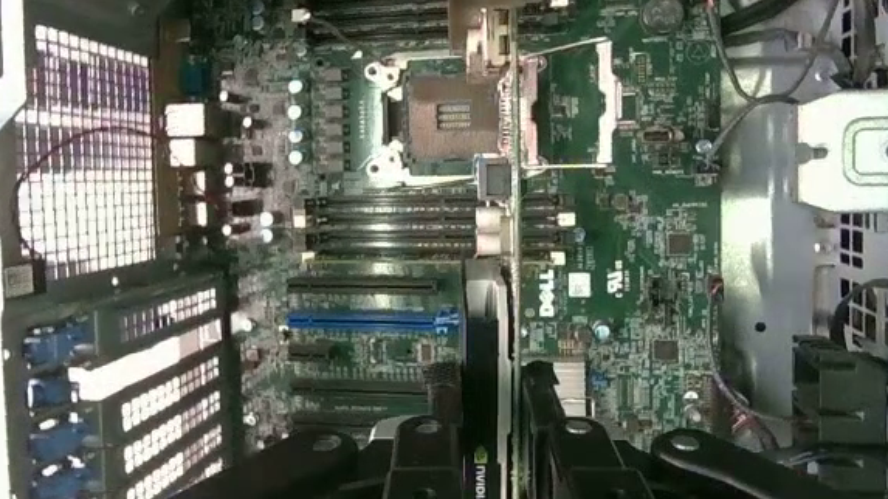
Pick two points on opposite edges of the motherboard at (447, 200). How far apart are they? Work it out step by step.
Physical size ~ 27.7 cm
Edge pixels: (226, 207), (718, 192)
Apparent size = sqrt((718 - 226)**2 + (207 - 192)**2) = 492 px
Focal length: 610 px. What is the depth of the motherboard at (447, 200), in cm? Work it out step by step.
Distance = focal length * physical size / apparent size = 610 * 27.7 / 492 = 34.3 cm
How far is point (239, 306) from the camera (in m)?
0.37
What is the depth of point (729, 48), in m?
0.34
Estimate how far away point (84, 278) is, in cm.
28.5
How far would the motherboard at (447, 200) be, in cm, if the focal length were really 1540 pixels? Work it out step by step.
Distance = focal length * physical size / apparent size = 1540 * 27.7 / 492 = 86.7 cm
